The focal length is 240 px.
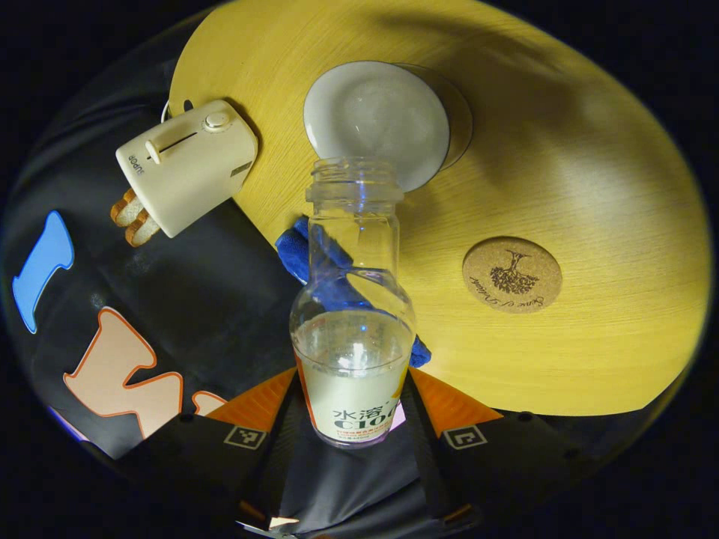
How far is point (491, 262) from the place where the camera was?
184 millimetres

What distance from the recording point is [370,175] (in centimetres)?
8.4

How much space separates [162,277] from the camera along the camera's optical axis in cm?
33.8

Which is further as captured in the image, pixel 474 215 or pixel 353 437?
pixel 474 215

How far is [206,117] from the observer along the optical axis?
0.176m

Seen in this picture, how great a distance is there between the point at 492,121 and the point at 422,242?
0.467 ft

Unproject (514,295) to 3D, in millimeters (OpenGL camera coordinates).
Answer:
(148, -27, -194)

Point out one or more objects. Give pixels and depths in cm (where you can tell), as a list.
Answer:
- blue cloth (300, 254): 32.2 cm
- cork coaster (512, 275): 17.8 cm
- wooden table (586, 172)
- water bottle (352, 299)
- cream toaster (186, 166): 18.1 cm
- teacup (378, 122): 11.7 cm

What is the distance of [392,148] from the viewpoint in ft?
0.412

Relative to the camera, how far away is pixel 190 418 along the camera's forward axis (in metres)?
0.060

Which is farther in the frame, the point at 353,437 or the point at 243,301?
the point at 243,301

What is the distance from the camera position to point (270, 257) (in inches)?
19.31

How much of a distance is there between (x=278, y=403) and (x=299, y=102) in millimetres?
267

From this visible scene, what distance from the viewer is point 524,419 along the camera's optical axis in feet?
0.199

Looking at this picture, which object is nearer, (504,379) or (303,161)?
(303,161)

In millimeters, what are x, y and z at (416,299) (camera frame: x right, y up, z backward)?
(75, -44, -304)

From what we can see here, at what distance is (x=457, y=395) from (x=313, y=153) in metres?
0.259

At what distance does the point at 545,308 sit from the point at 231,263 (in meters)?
0.514
